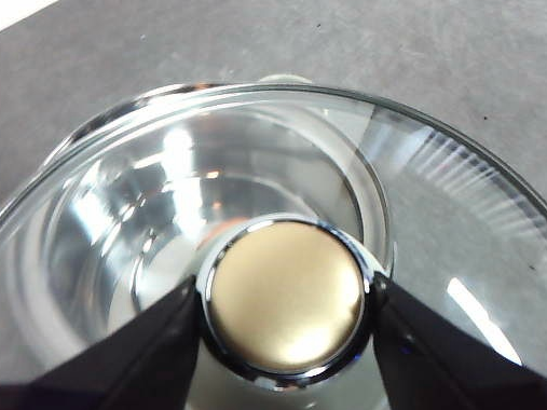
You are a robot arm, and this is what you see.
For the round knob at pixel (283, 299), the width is 4.2 cm.
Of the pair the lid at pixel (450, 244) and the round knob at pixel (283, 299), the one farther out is the lid.
